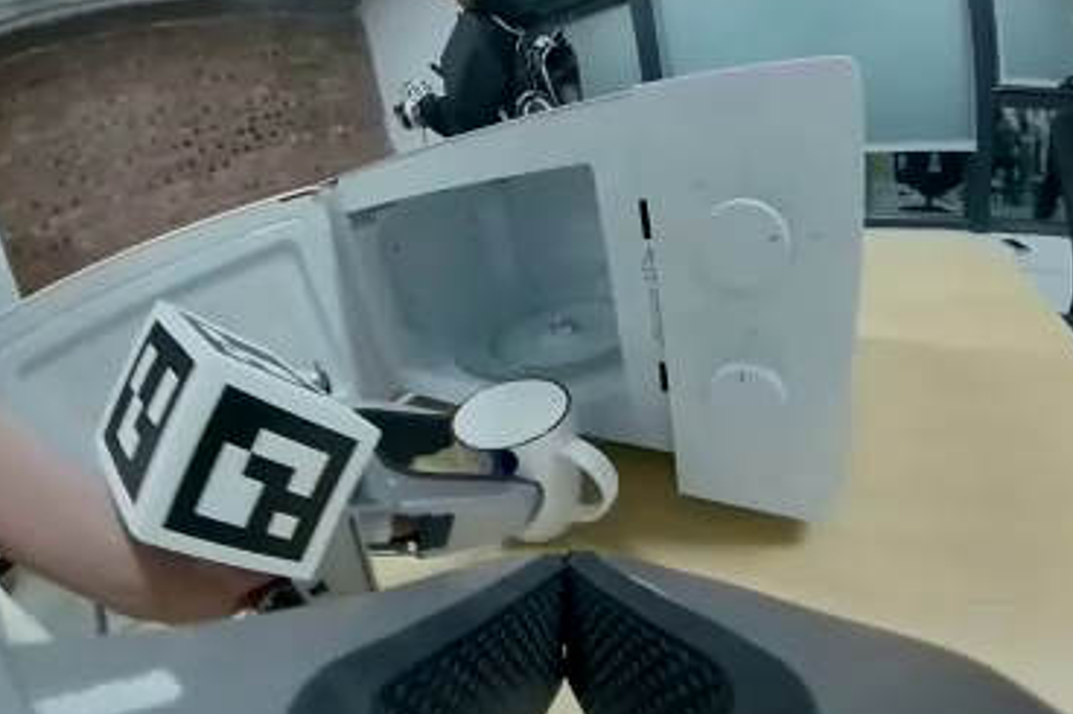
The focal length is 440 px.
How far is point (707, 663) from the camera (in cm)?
6.3
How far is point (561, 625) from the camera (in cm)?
9.9
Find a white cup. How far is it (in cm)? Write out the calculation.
Position in the image: (523, 418)
Edge pixels: (494, 386), (577, 523)
Span in pixels = sqrt((577 - 494)**2 + (523 - 386)**2) = 160 px
Actual span ~ 10.4 cm
Depth = focal length * actual span / span in pixels = 440 * 10.4 / 160 = 28.6 cm
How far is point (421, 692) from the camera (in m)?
0.060
